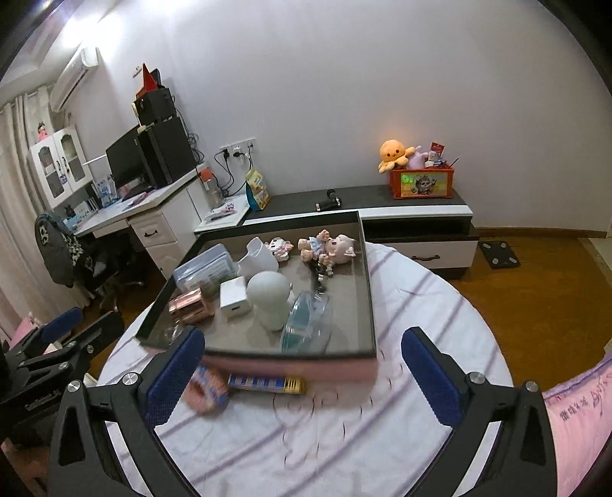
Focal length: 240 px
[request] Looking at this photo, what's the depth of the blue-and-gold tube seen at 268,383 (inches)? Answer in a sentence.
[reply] That's 8.2 inches.
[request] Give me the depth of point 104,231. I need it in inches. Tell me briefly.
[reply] 45.7 inches from the camera.
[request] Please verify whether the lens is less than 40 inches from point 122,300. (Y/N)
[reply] N
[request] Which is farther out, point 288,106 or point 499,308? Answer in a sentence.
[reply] Point 288,106 is further.
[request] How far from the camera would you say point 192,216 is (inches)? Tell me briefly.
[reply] 49.0 inches from the camera.
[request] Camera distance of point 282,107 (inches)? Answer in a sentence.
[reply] Its depth is about 42.9 inches.
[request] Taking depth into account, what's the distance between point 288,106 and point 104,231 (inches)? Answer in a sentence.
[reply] They're about 55.0 inches apart.
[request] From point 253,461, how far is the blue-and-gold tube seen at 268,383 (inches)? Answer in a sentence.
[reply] That's roughly 3.3 inches.
